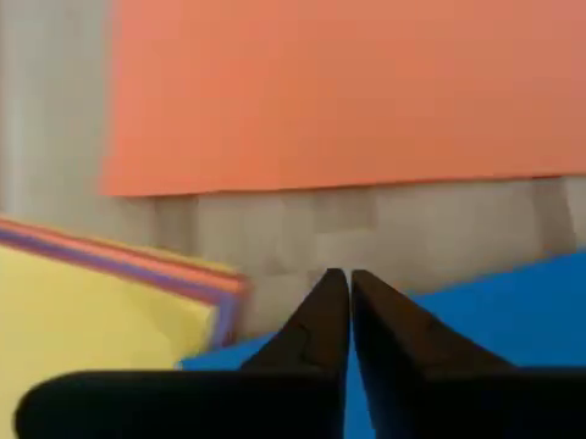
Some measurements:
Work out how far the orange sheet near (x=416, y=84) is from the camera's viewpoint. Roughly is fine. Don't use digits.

Fifteen centimetres.

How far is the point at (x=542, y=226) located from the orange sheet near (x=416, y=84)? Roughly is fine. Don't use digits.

Seven centimetres.

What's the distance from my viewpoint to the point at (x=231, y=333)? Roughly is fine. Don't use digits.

Fifteen centimetres.

